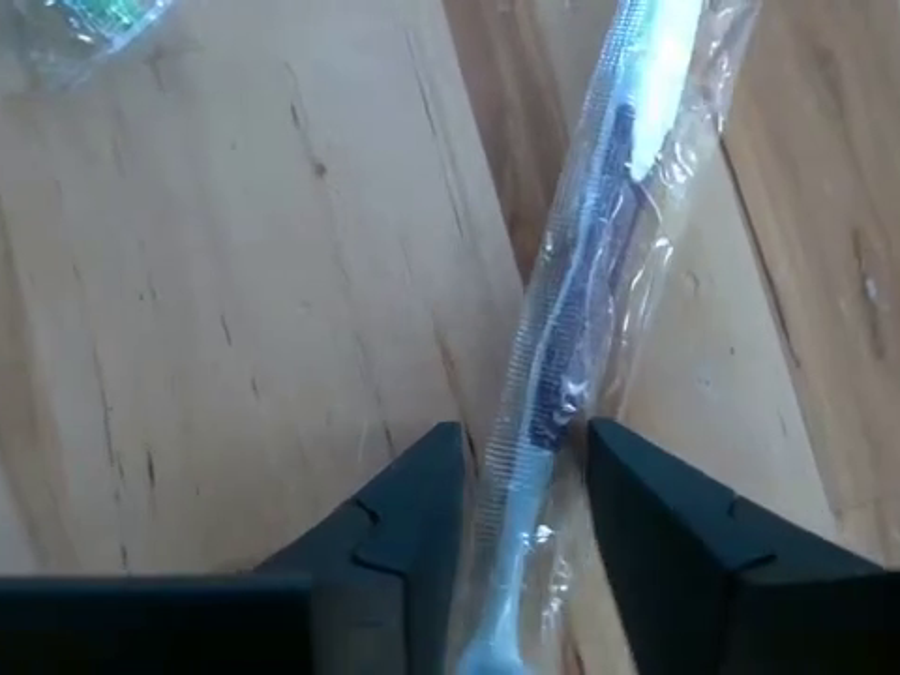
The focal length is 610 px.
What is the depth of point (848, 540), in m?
0.104
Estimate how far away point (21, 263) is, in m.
0.098
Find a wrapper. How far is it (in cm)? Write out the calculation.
Pixel: (660, 87)
Opposite edges: (522, 311), (634, 345)
Size in pixels = √((634 - 522)² + (345 - 311)²) = 117 px
True size ≈ 2.0 cm
Distance from the camera = focal length × true size / size in pixels = 610 × 2.0 / 117 = 10.4 cm
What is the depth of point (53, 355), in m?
0.098
